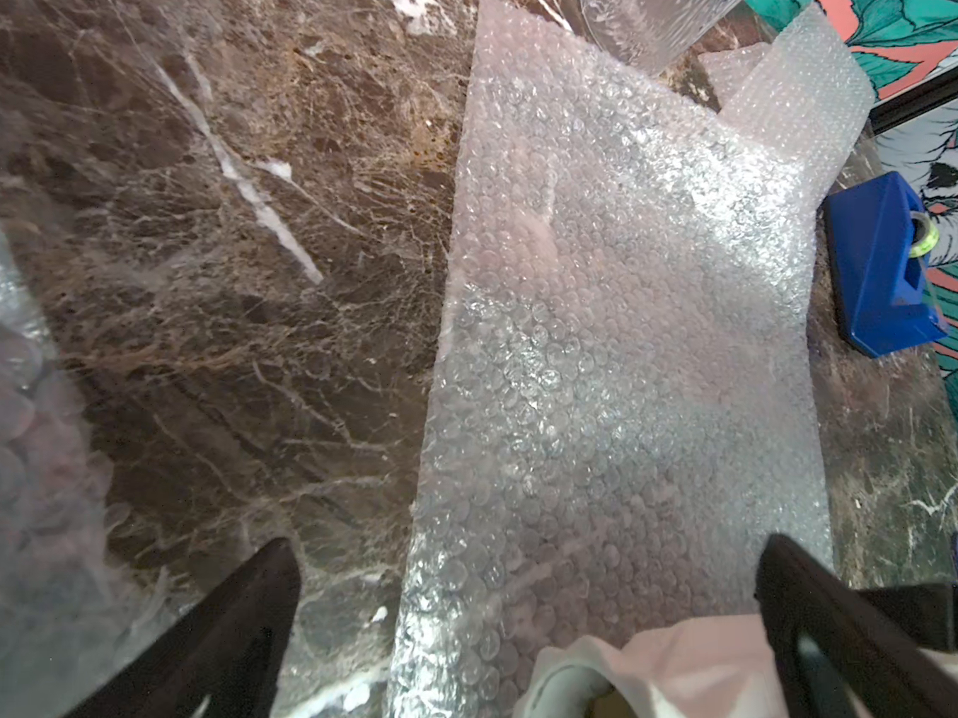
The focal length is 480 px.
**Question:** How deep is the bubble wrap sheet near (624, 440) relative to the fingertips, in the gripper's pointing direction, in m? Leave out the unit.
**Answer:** 0.122

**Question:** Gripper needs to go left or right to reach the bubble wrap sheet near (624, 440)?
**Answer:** right

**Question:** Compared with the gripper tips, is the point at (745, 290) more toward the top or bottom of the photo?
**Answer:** top

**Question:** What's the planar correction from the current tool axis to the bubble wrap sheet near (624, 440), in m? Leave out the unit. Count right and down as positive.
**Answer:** 0.051, 0.086

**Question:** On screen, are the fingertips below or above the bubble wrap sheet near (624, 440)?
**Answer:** below

